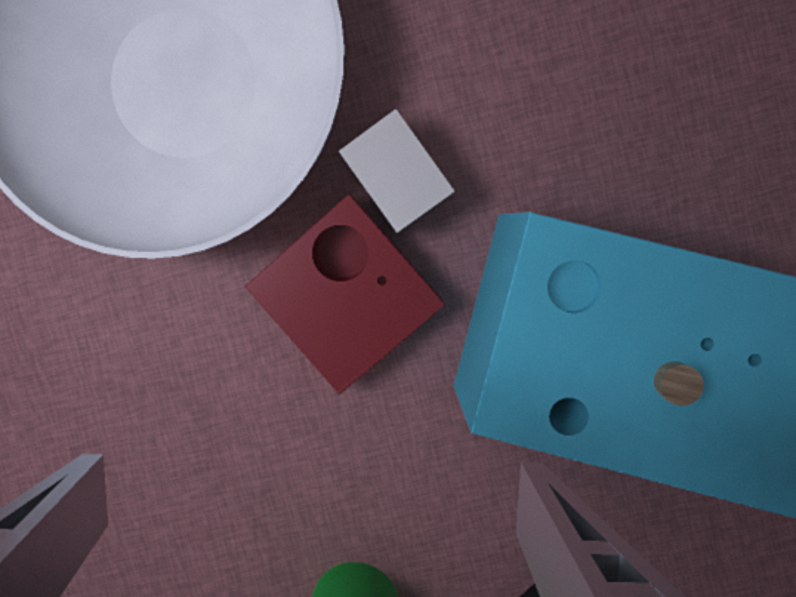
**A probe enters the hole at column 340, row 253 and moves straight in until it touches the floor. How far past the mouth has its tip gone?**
0.02 metres

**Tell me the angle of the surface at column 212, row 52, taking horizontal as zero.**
0 degrees

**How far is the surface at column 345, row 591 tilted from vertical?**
6 degrees

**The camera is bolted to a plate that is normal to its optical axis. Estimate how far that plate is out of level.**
8 degrees

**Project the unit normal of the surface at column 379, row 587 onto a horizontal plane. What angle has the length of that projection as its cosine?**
7 degrees

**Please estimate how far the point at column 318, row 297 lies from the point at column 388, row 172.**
0.07 metres

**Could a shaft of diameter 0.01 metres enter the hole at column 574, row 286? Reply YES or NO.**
YES

